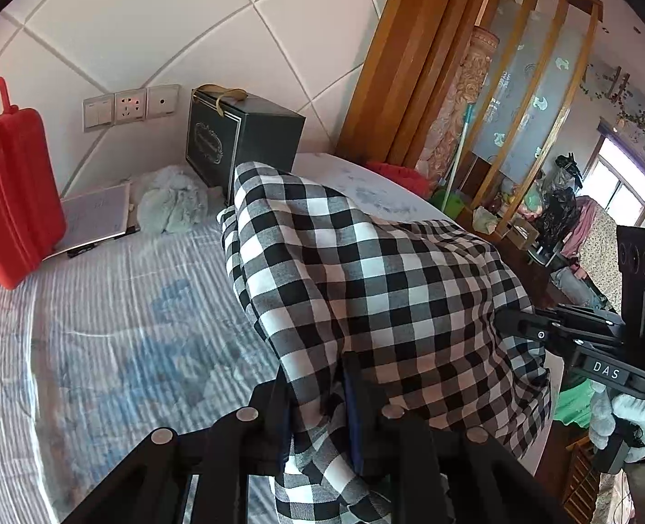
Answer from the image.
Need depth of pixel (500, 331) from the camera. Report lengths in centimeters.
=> That's 17.3 centimeters.
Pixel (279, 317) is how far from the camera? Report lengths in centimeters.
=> Roughly 10.1 centimeters.
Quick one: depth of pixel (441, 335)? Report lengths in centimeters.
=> Around 14.4 centimeters.
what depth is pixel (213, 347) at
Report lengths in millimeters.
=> Its depth is about 289 millimeters.
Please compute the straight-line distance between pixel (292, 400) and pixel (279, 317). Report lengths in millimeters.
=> About 31 millimeters.
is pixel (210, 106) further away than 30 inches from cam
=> nope
